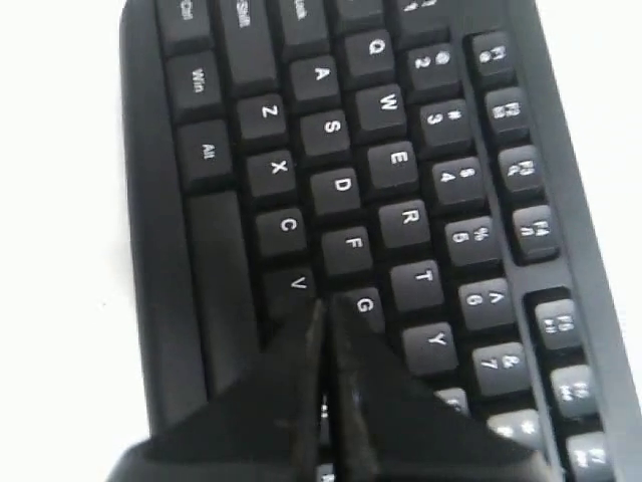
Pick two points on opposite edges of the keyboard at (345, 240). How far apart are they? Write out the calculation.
Real size ≈ 14.6 cm
Endpoints: (131, 240), (595, 240)
Apparent size = 595 - 131 = 464 px
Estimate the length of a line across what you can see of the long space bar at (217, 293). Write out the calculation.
Real size ≈ 1.7 cm
Endpoints: (197, 296), (251, 289)
Apparent size = √((251 - 197)² + (296 - 289)²) = 54 px
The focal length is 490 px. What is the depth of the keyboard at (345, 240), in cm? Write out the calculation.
Distance = focal length × real size / apparent size = 490 × 14.6 / 464 = 15.4 cm
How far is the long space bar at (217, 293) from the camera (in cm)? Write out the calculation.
Distance = focal length × real size / apparent size = 490 × 1.7 / 54 = 15.4 cm
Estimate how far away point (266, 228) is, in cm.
15.4
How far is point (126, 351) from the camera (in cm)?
16.8
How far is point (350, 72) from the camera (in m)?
0.16
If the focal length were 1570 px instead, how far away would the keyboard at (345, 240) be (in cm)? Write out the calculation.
Distance = focal length × real size / apparent size = 1570 × 14.6 / 464 = 49.4 cm
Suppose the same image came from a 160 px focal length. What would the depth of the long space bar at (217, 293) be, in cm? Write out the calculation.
Distance = focal length × real size / apparent size = 160 × 1.7 / 54 = 5.0 cm
